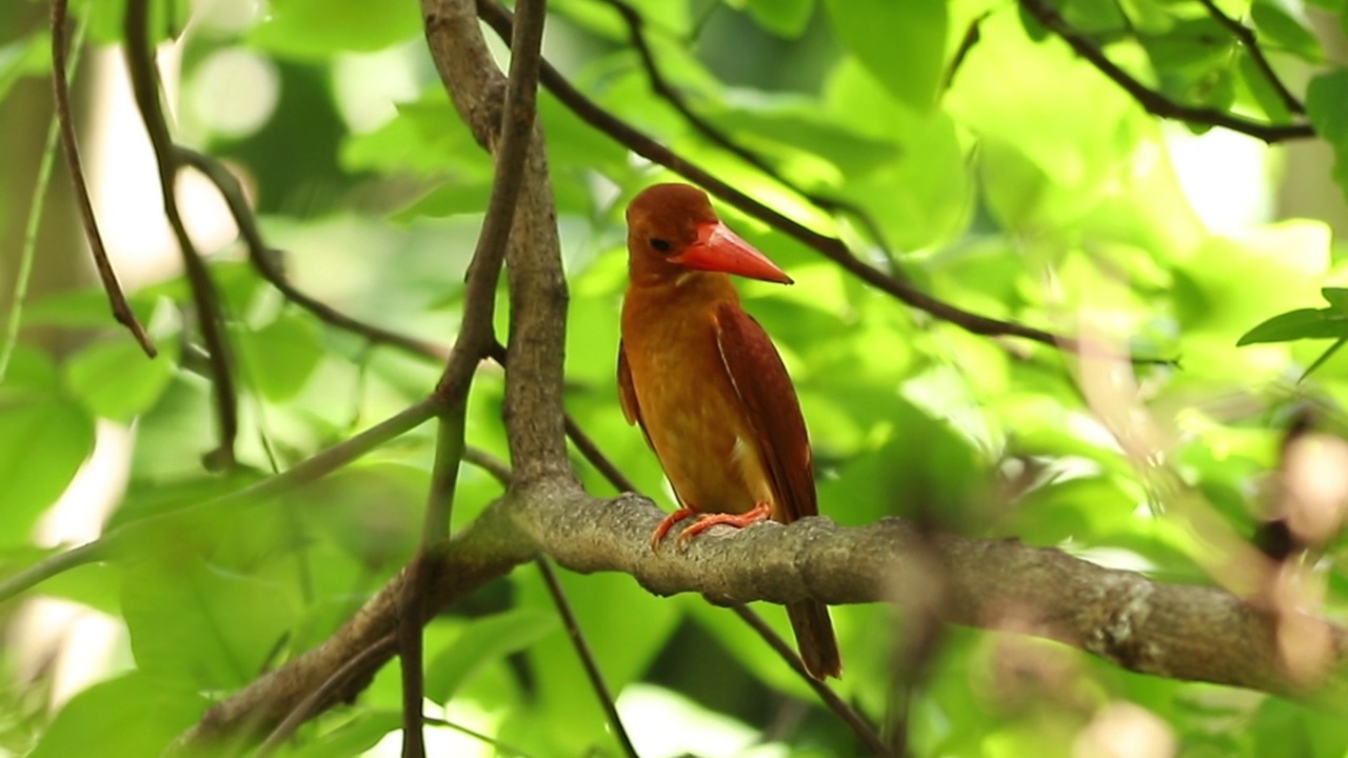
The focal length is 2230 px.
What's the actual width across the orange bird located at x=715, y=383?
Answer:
Roughly 0.069 m.
